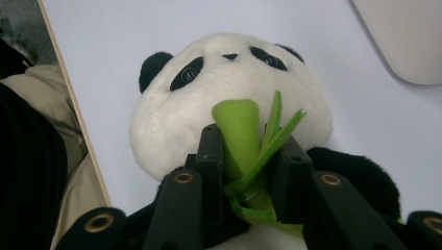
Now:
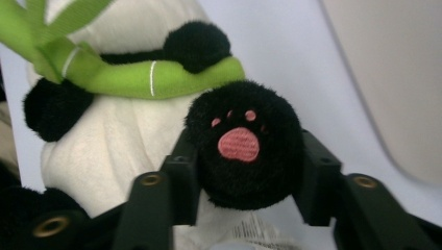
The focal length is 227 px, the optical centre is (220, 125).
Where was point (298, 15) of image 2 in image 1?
out of view
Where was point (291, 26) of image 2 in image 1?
out of view
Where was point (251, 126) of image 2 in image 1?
moved
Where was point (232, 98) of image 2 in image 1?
moved
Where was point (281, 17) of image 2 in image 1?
out of view
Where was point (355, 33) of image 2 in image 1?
out of view
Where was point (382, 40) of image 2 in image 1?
out of view
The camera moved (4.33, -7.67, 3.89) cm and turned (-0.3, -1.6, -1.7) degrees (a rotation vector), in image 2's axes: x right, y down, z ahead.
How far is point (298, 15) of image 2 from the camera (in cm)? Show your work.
Match in image 1: out of view, so can't triangulate
Depth ≈ 24.8 cm
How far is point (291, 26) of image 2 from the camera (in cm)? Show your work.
Match in image 1: out of view, so can't triangulate
Depth ≈ 24.4 cm
